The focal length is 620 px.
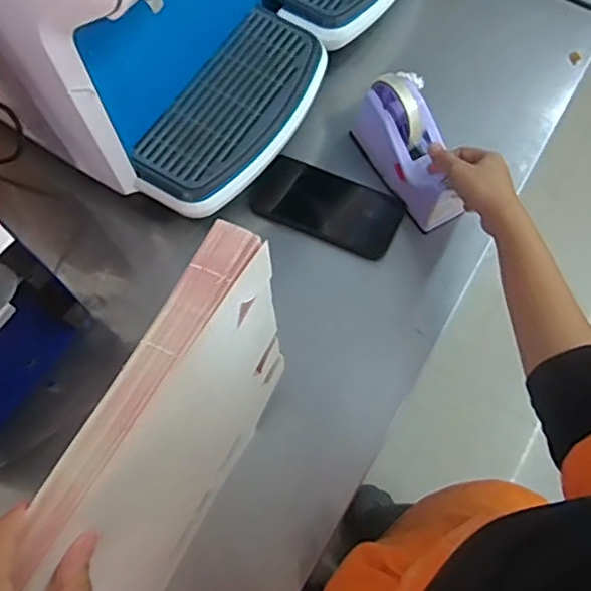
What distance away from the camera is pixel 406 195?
70.2 cm

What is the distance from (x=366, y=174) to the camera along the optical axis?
742 millimetres

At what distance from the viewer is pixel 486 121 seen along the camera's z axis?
2.602 ft

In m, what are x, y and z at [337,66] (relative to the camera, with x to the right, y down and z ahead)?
(0.054, -0.295, 0.795)

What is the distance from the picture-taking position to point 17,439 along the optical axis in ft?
2.171

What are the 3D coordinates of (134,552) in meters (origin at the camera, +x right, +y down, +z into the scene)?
(-0.131, 0.209, 0.501)

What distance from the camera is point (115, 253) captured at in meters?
0.909

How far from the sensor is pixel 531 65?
80.9 centimetres

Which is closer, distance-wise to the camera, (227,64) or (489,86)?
(227,64)

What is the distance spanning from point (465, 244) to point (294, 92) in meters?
0.259

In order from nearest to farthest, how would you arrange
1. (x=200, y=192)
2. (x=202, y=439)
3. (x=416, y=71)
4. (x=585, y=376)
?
(x=585, y=376) < (x=202, y=439) < (x=200, y=192) < (x=416, y=71)

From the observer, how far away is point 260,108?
67.8 cm

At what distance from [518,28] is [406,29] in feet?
0.486

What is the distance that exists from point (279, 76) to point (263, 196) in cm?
13.5

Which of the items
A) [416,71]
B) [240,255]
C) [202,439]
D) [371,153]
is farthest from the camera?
[416,71]

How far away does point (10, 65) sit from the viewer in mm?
512

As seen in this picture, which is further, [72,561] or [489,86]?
[489,86]

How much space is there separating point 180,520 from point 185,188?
0.327m

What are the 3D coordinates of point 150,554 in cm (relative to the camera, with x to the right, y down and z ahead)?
(-12.0, 21.3, 50.9)

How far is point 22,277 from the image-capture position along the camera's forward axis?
0.549 m

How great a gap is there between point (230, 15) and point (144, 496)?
1.771 ft

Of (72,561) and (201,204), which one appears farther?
(201,204)

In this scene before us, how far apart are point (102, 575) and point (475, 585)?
0.994ft
